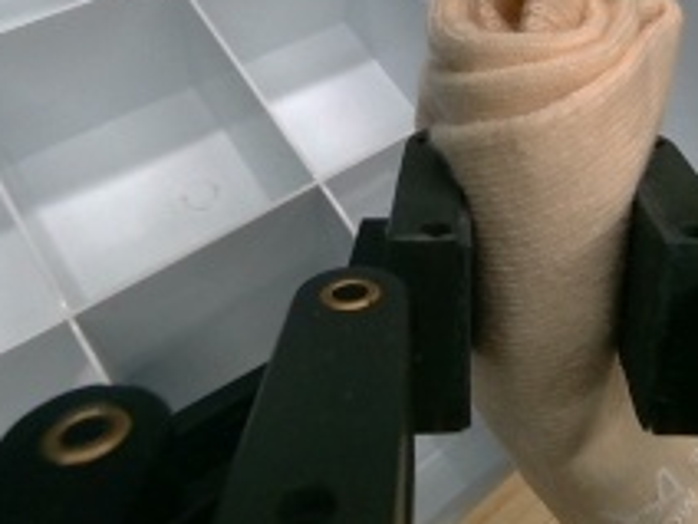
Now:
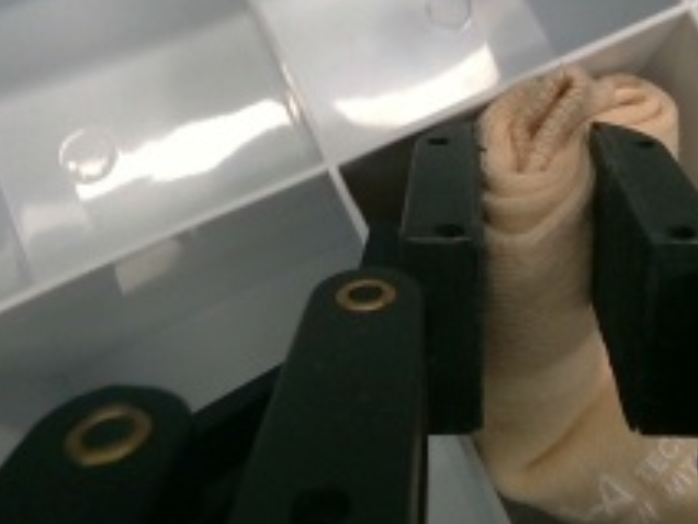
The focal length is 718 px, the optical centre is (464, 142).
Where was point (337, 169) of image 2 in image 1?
[71, 317]
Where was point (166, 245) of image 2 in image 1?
out of view
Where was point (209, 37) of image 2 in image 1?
[5, 240]
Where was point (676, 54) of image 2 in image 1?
[320, 212]
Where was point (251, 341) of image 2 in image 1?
hidden
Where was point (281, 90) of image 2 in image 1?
[64, 273]
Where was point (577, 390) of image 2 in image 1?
hidden
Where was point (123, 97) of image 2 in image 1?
out of view
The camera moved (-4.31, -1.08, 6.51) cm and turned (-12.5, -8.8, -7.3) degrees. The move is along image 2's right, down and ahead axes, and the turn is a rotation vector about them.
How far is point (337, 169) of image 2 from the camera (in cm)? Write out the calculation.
Match in image 1: (71, 317)
Lens distortion: small
With the camera's turn undone = (71, 317) rotated by (12.5, 8.8, 7.3) degrees = (203, 111)
Shift in x = 203 - 337 = -134 px
Pixels from centre = 203 - 464 = -261 px
Depth = (focal length * move right - pixels from centre * move ahead) / shift = (718 * (-4.31) - (-261) * 6.51) / (-134) = (-3094.58 - (-1699.11)) / (-134) = -1395.47 / (-134) = 10.4 cm
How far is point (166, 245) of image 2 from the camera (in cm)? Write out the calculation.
Match in image 1: out of view, so can't triangulate
Depth by eye ≈ 9.7 cm
